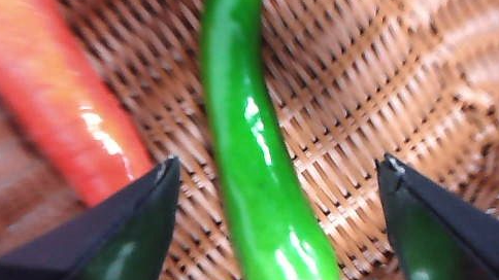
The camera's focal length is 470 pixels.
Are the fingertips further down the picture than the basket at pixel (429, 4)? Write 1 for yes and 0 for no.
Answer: 1
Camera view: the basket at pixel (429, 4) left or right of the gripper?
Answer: right
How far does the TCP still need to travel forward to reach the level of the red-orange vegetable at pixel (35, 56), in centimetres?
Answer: 2.5 cm
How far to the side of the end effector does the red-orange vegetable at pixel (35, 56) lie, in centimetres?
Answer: left 7.6 cm
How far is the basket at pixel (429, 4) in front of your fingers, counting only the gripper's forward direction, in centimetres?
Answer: 5.6 cm
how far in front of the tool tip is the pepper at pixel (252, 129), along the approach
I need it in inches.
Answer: 0.8 in
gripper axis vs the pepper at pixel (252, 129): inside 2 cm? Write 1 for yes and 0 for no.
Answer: 1
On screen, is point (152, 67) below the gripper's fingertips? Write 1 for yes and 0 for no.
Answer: 0
